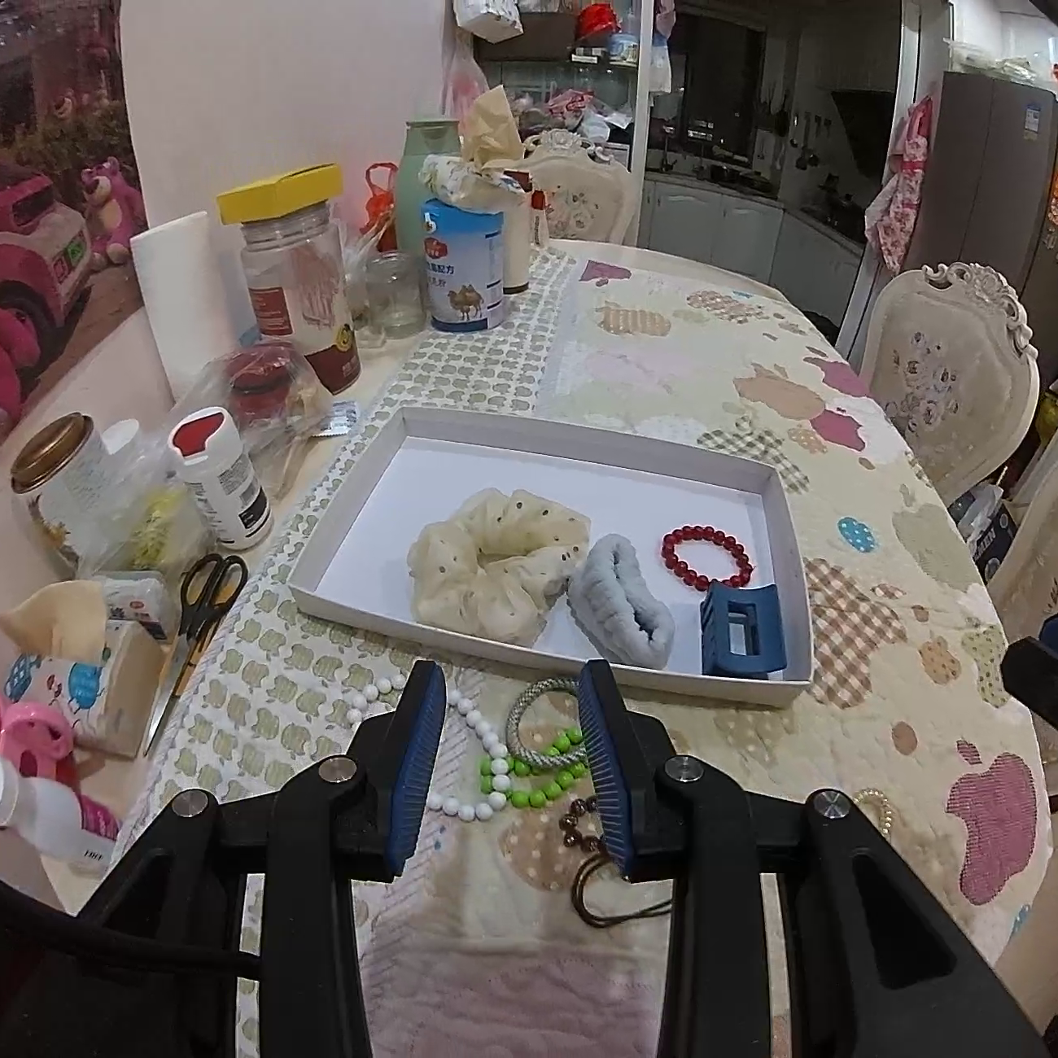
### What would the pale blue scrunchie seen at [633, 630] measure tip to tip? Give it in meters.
Best guess, 0.077 m.

